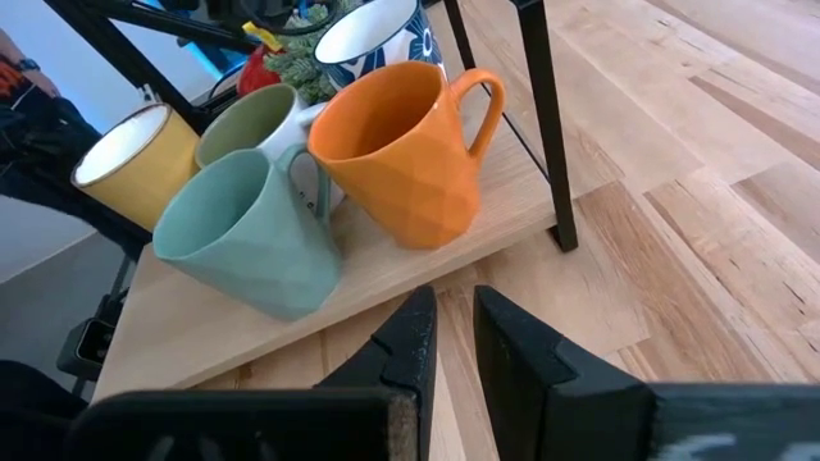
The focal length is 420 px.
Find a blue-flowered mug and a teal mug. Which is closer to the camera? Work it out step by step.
Blue-flowered mug: at (372, 50), depth ~ 26.4 cm
Teal mug: at (240, 236), depth ~ 22.6 cm
Comparison: 22.6 < 26.4
Closer to the camera: teal mug
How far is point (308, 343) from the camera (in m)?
0.341
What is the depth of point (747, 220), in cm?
25.7
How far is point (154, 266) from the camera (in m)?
0.424
